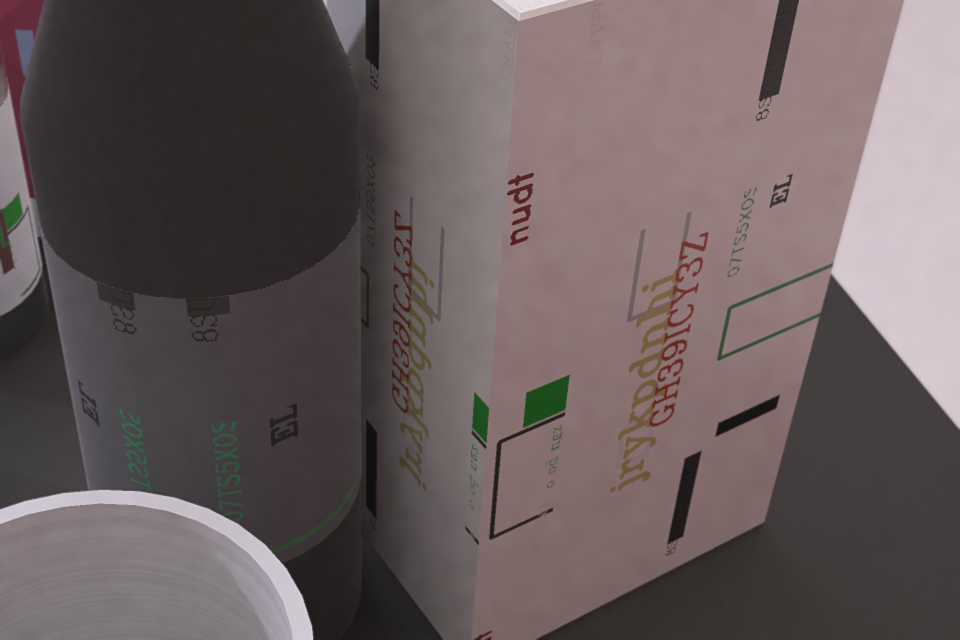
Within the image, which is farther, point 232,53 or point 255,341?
point 255,341

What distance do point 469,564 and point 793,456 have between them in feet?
0.397

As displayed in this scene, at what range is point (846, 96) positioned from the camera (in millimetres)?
280

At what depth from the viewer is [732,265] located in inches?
11.50

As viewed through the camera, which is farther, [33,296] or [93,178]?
[33,296]

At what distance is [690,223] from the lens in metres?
0.276

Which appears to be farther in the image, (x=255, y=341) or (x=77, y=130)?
(x=255, y=341)

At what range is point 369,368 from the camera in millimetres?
319

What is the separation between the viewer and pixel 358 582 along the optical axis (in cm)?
33.8

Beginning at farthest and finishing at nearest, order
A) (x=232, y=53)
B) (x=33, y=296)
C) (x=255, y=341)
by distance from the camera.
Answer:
(x=33, y=296)
(x=255, y=341)
(x=232, y=53)

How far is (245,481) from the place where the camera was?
28.1cm

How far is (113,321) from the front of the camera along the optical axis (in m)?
0.255

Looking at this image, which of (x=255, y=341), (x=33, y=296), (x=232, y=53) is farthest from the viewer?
(x=33, y=296)

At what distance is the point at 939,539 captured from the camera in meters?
0.369

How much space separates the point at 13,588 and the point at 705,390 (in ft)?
0.499

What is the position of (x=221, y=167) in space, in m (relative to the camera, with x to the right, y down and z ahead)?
(-0.042, -0.025, 0.234)

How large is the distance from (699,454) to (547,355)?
0.234 ft

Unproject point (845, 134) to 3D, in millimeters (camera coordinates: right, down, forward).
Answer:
(74, -37, 288)

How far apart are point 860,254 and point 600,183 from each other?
1.853 m

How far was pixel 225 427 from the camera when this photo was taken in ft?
0.885

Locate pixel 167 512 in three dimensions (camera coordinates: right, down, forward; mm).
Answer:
(-51, 31, 231)

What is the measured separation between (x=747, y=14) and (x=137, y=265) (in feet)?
0.376

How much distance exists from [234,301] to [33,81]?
5.0cm
